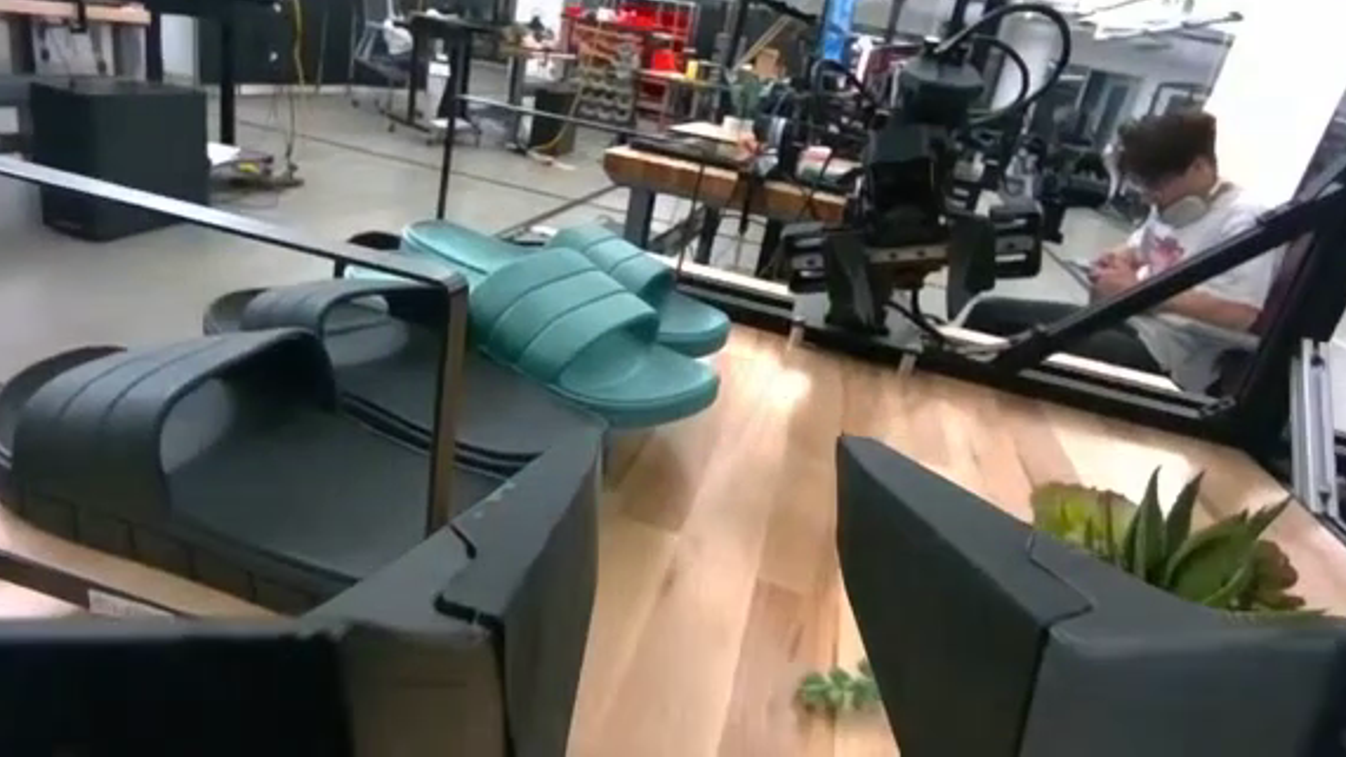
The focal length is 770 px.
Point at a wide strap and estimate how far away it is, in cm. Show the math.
Location: (552, 305)
Edges: (479, 342), (621, 285)
Size in pixels = sqrt((621 - 479)**2 + (342 - 285)**2) = 153 px
Actual size ~ 9.4 cm
Depth = focal length * actual size / size in pixels = 770 * 9.4 / 153 = 47.3 cm
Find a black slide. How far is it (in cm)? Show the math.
Location: (180, 453)
Edges: (170, 571), (250, 334)
Size in pixels = sqrt((250 - 170)**2 + (571 - 334)**2) = 250 px
Actual size ~ 8.8 cm
Depth = focal length * actual size / size in pixels = 770 * 8.8 / 250 = 27.1 cm
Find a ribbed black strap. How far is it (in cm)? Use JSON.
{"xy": [86, 453], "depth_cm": 25.6}
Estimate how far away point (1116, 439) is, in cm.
66.9
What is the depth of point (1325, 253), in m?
0.635
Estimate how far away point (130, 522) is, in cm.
25.7
